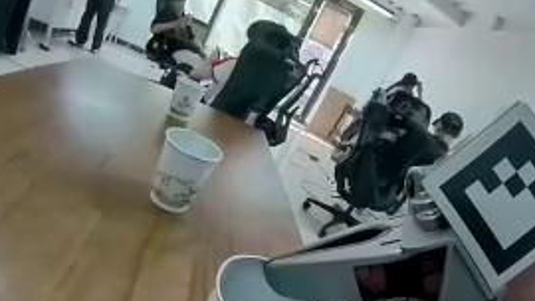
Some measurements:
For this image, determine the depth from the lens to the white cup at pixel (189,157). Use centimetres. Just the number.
33.3

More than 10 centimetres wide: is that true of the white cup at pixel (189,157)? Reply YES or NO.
NO

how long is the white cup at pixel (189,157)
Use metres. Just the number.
0.104

